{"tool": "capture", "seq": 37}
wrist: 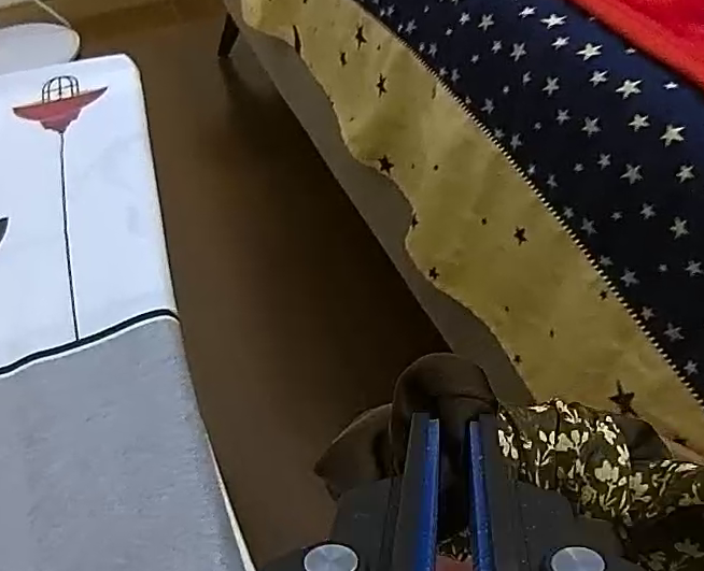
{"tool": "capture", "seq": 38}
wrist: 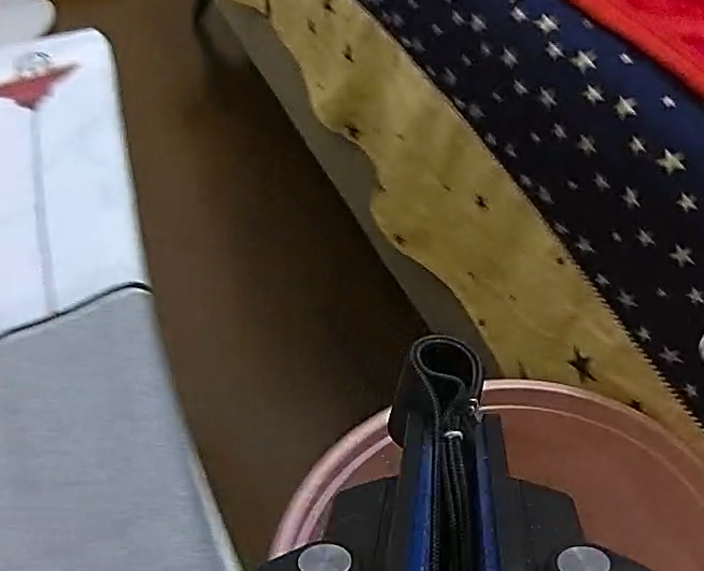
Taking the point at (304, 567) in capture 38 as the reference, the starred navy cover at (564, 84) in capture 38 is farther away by 10.3in.
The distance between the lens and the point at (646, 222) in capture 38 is 12.1in.
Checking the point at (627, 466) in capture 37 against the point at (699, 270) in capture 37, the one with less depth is the point at (627, 466) in capture 37.
